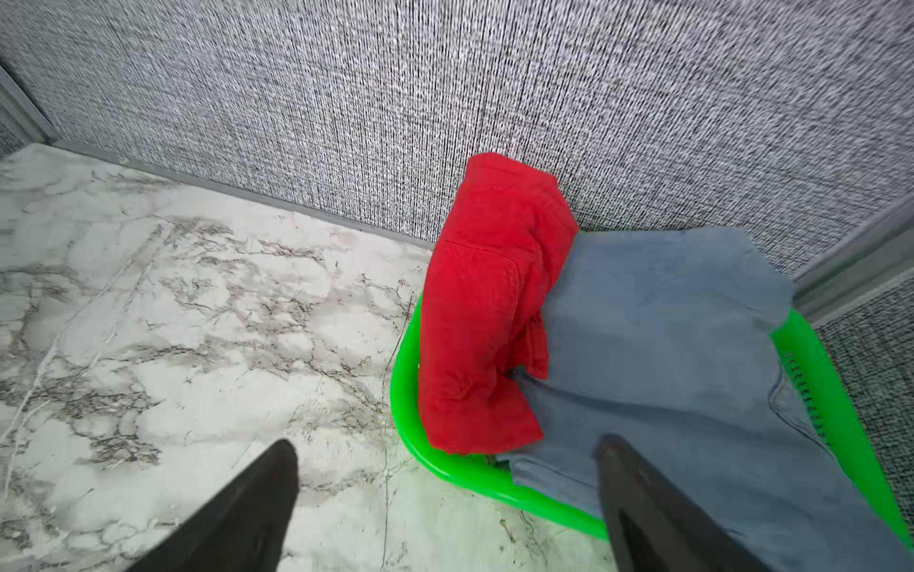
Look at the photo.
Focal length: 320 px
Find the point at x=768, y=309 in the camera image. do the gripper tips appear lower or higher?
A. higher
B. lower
B
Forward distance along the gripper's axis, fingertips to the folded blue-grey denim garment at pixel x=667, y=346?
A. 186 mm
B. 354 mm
A
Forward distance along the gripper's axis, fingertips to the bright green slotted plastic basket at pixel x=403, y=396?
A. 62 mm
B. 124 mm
B
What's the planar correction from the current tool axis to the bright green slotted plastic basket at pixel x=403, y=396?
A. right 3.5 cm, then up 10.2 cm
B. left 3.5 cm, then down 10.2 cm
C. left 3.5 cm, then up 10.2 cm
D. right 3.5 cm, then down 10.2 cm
B
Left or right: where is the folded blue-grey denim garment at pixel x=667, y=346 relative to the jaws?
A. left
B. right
B
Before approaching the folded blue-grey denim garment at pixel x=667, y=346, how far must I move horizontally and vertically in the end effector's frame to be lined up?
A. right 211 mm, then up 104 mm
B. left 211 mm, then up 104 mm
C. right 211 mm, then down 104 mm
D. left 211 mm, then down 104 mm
C
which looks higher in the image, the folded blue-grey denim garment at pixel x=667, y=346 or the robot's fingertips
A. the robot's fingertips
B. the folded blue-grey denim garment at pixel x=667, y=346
B
